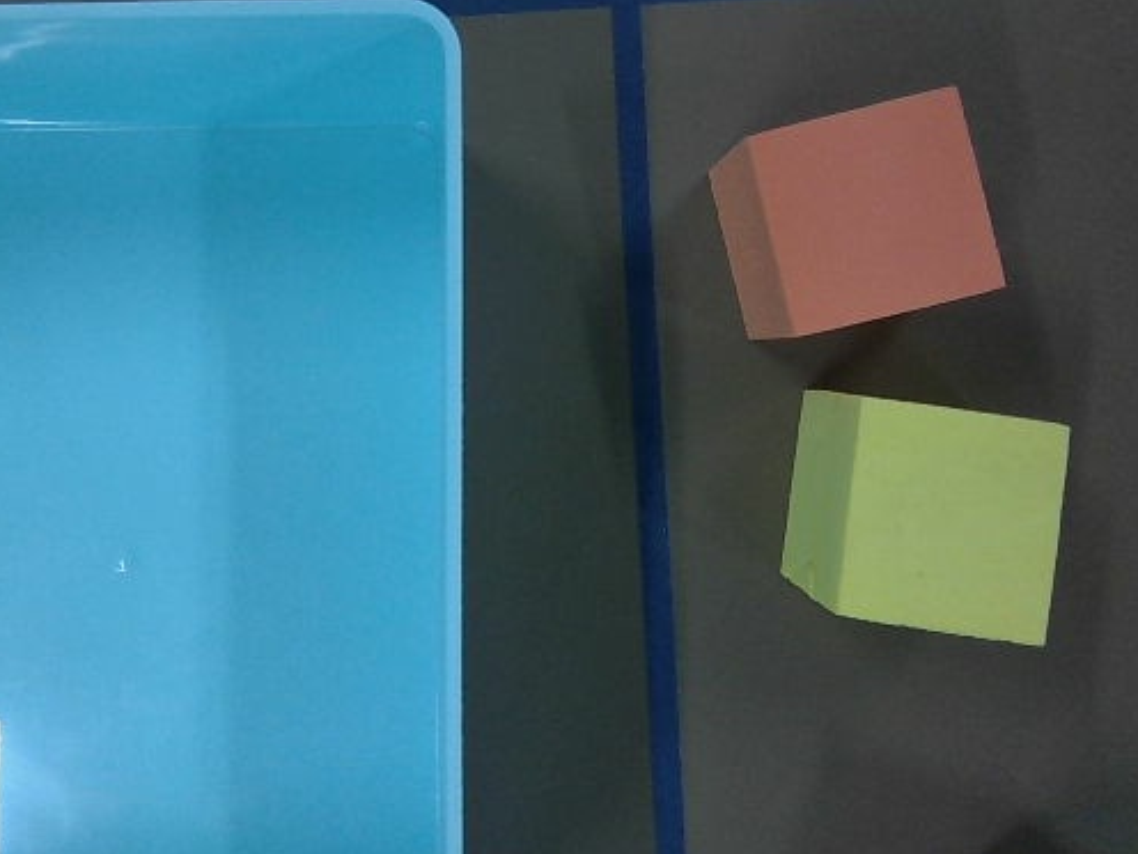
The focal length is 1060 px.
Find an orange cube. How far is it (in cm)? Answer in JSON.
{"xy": [859, 212], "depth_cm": 30.8}
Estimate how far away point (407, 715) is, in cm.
36.6
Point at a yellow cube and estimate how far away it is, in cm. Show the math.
Position in the image: (930, 515)
Opposite edges: (787, 498), (1057, 536)
Size in pixels = √((1057 - 787)² + (536 - 498)²) = 273 px
Actual size ≈ 8.1 cm
Depth = focal length × actual size / size in pixels = 1060 × 8.1 / 273 = 31.5 cm
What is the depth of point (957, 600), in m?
0.30
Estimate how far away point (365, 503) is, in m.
0.37
